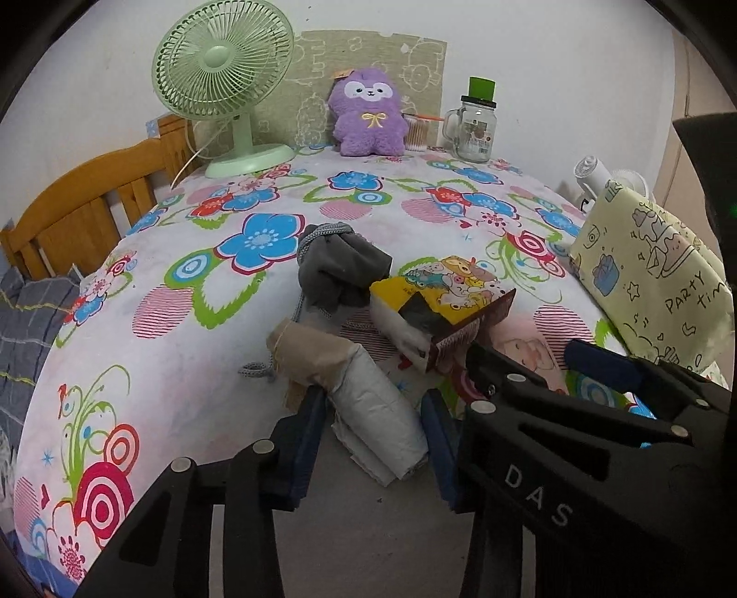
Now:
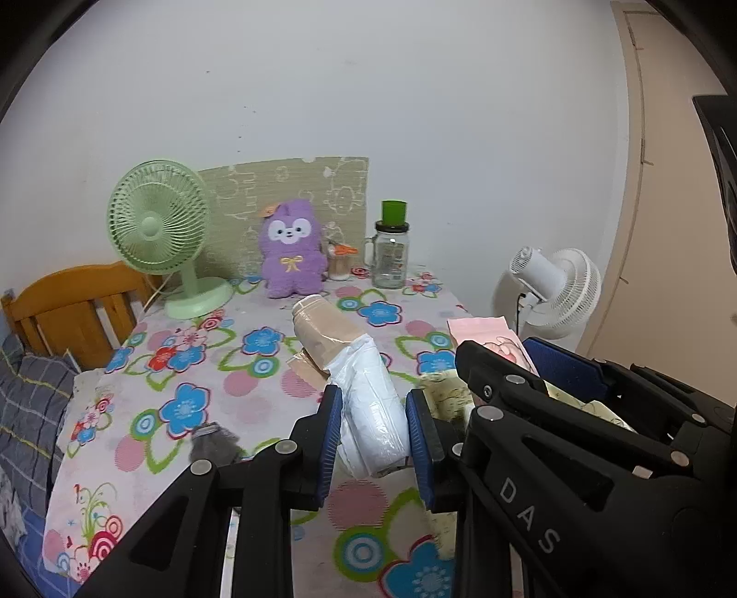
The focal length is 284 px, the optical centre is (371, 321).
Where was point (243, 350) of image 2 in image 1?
[334, 186]
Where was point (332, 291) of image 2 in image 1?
[415, 156]
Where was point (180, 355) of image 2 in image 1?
[240, 198]
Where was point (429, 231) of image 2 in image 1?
[501, 123]
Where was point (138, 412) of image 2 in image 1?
[179, 257]
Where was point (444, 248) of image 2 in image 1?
[512, 143]
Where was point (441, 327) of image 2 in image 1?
[541, 196]
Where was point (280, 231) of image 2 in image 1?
[359, 90]
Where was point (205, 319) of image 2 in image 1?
[266, 172]
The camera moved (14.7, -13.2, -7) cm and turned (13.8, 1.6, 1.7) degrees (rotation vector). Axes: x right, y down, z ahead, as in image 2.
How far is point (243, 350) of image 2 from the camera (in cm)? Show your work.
Same point in image 1: (334, 186)
Lens distortion: too large to triangulate
Depth by eye ~ 42.8 cm
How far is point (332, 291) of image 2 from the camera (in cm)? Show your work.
Same point in image 1: (415, 156)
Lens distortion: too large to triangulate
Depth by eye ~ 60.6 cm
